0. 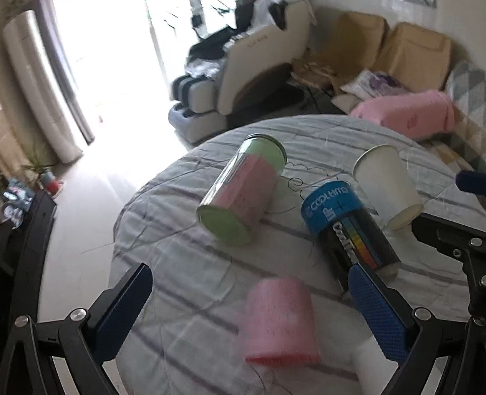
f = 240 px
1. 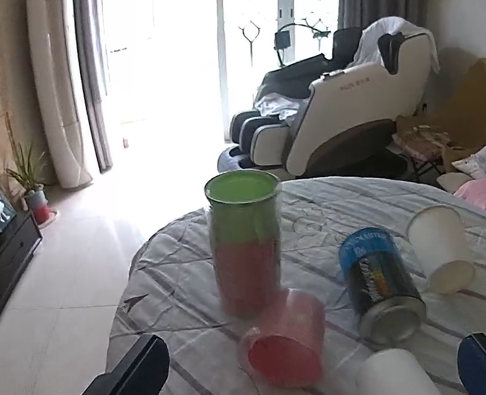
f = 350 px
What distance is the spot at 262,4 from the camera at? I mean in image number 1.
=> 2577 mm.
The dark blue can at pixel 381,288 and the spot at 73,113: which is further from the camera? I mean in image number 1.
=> The spot at 73,113.
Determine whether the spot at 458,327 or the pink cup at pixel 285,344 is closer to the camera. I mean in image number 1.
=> The pink cup at pixel 285,344.
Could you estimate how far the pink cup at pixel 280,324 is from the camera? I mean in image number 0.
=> 149 mm.
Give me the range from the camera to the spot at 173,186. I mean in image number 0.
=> 349 mm.
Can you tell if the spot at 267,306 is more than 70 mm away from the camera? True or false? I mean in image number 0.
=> True.
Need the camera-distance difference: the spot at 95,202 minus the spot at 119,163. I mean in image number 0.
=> -299 mm.
